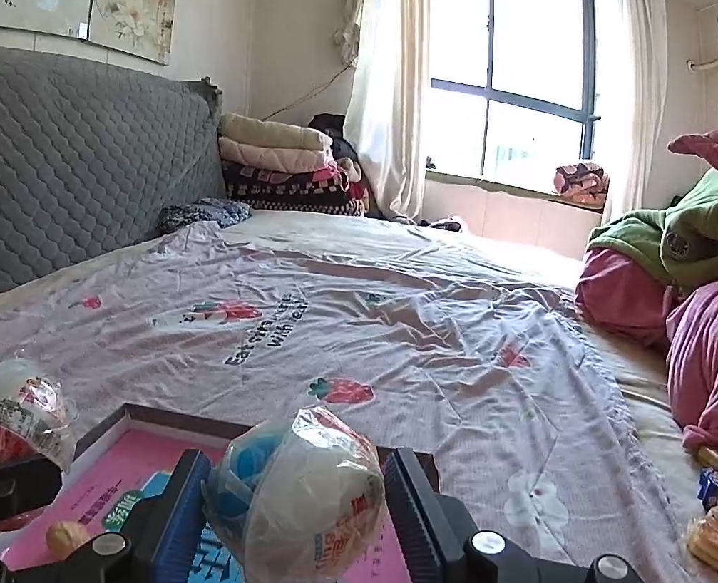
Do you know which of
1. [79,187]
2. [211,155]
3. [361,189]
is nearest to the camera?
[79,187]

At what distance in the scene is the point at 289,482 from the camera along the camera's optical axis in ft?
0.32

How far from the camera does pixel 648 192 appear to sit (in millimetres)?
2521

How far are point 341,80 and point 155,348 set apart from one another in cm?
253.7

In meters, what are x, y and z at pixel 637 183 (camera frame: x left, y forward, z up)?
(-1.885, 2.455, 0.774)

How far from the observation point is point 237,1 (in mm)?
2233

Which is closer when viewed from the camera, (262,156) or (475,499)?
(475,499)

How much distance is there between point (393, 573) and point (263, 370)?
0.32m

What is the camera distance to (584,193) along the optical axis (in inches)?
105.37

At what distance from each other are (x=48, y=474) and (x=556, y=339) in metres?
0.72

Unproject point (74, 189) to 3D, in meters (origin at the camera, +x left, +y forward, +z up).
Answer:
(0.719, 0.941, 0.290)

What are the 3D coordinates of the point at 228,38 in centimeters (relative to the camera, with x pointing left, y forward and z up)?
(71.5, 223.7, 154.7)

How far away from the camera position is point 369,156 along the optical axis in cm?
260.8

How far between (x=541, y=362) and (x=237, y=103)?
2539 mm

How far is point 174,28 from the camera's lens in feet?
5.42

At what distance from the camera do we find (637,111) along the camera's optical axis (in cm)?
234.5

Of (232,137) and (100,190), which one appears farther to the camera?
(232,137)

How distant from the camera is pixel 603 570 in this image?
6.3 cm

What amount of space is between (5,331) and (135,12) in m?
1.51

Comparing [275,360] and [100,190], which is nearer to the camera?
[275,360]

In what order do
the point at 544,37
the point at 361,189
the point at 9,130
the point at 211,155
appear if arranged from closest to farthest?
the point at 9,130 → the point at 211,155 → the point at 361,189 → the point at 544,37

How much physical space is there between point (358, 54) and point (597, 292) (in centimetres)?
228.4

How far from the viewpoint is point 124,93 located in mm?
1156
